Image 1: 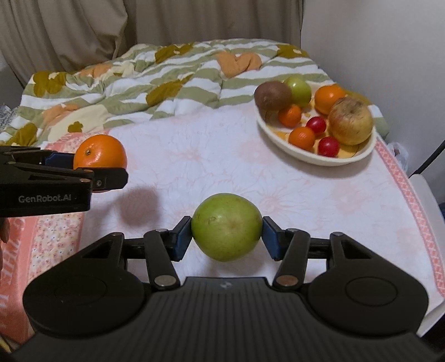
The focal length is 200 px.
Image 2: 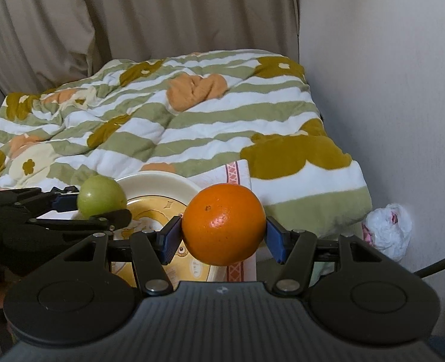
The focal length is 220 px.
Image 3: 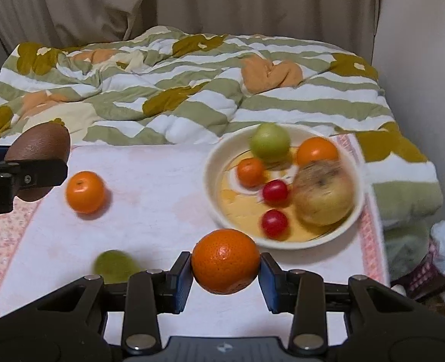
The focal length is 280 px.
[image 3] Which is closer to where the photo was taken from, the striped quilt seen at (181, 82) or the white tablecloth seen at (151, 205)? The white tablecloth.
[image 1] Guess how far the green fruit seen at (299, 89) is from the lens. 11.9 inches.
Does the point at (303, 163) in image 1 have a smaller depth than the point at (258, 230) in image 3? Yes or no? Yes.
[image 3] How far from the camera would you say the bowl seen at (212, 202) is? 12.5 inches.
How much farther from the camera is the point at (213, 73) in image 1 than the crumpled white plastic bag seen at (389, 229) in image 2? 10.9 inches.
